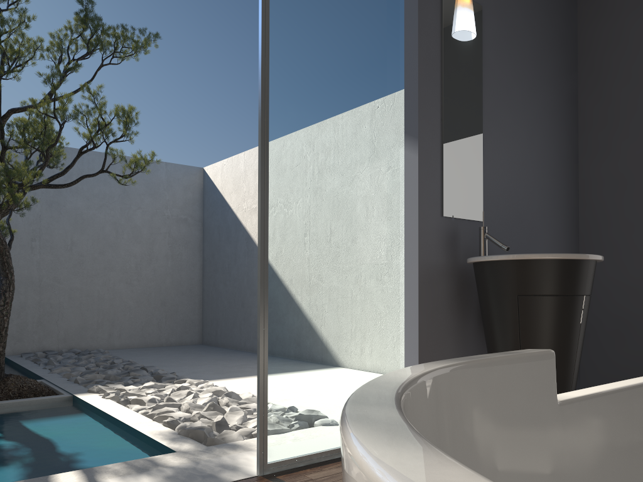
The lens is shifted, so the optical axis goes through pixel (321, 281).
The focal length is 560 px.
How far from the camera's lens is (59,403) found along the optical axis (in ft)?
13.8

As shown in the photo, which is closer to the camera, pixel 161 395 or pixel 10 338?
pixel 161 395

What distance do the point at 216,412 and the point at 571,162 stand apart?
2.95 m

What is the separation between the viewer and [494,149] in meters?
3.33

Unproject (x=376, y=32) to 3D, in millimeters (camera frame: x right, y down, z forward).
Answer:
(287, -1301, 2900)

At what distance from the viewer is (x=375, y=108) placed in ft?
9.47

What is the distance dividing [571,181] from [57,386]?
4396 millimetres

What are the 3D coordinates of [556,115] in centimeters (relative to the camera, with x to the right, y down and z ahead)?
(159, -112, 376)

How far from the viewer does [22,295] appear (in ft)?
23.3

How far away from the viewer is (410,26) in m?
2.97

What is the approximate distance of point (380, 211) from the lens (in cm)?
290

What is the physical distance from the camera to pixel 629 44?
12.1 feet

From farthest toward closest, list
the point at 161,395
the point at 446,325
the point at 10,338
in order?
the point at 10,338
the point at 161,395
the point at 446,325

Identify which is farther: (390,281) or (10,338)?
(10,338)

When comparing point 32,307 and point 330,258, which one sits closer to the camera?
point 330,258

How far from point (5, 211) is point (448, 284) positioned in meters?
3.46

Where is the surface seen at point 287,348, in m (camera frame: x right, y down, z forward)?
(-0.16, 0.30, 2.52)

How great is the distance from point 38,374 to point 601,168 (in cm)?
518

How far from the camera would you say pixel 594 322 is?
3.84 m

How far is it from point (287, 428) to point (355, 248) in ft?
3.07

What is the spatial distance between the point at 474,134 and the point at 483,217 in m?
0.51

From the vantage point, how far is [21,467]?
2.67 metres

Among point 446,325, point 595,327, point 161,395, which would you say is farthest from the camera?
point 161,395
